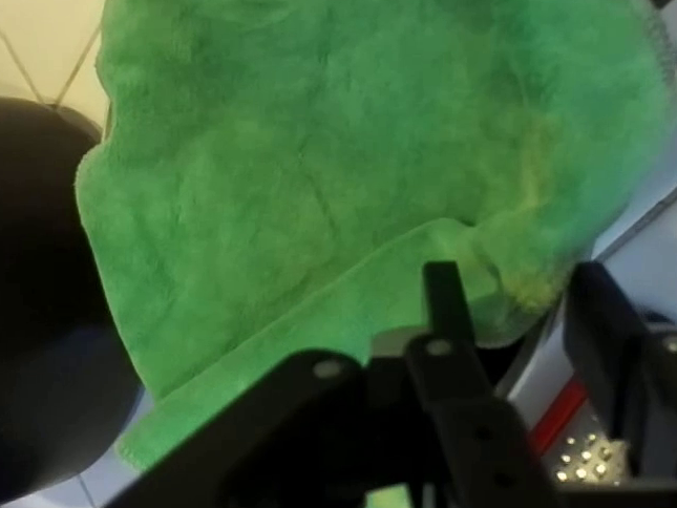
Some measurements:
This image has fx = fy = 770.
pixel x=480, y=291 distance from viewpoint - 16.3 centimetres.
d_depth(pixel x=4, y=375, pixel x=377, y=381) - 15.9 centimetres.
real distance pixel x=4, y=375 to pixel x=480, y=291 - 19.7 centimetres.
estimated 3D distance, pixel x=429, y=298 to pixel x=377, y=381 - 2.8 centimetres.
